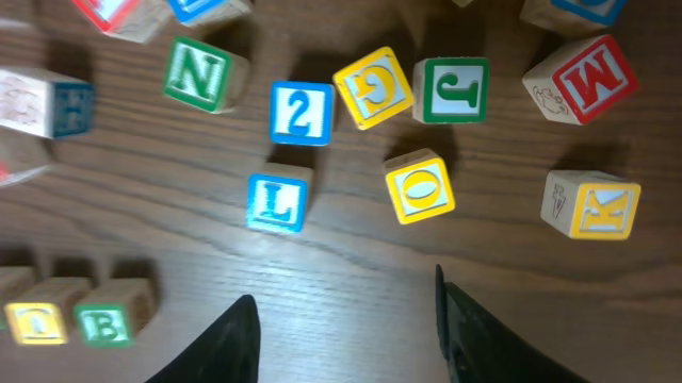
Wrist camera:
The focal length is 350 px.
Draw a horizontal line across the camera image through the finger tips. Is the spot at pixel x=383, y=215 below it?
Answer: No.
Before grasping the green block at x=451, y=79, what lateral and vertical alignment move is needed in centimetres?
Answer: Move the gripper 5.2 centimeters to the right and 5.2 centimeters up.
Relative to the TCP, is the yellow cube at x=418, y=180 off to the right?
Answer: yes
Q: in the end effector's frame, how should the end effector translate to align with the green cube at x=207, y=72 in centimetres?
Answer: I'd say 6.2 centimeters to the left and 5.4 centimeters up.
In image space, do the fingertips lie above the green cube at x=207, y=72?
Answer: No.
